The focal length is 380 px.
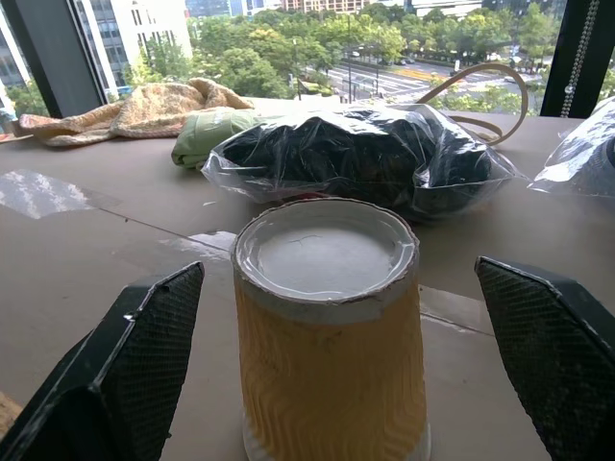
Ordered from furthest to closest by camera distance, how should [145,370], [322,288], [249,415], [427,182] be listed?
[427,182] → [249,415] → [322,288] → [145,370]

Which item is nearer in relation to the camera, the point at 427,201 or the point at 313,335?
the point at 313,335

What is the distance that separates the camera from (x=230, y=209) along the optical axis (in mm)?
305

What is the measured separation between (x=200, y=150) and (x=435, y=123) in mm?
231

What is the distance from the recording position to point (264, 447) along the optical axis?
0.363ft

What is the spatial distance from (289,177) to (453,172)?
0.346ft

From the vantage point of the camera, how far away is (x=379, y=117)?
249mm

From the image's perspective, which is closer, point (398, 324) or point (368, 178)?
point (398, 324)

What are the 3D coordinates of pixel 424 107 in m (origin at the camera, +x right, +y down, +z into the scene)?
(0.082, -0.085, 0.258)

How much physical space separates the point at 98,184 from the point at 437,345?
1.156 feet

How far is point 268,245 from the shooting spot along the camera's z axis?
10.6cm

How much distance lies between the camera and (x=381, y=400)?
0.096m

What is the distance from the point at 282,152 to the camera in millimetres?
261

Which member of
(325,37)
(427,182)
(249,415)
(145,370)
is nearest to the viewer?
(145,370)

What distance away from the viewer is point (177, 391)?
0.259 ft

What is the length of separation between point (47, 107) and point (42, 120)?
64.5cm

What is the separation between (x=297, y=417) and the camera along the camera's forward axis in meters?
0.096

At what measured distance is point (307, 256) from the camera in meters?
0.101

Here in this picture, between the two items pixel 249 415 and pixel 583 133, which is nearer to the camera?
pixel 249 415

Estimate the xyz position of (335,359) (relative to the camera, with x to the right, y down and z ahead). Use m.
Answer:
(0.007, 0.029, 0.088)

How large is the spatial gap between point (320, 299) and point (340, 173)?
0.180 metres

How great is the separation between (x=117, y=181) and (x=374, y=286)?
1.198ft

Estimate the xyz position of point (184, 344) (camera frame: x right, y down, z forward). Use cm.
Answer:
(-2.7, 2.5, 8.5)
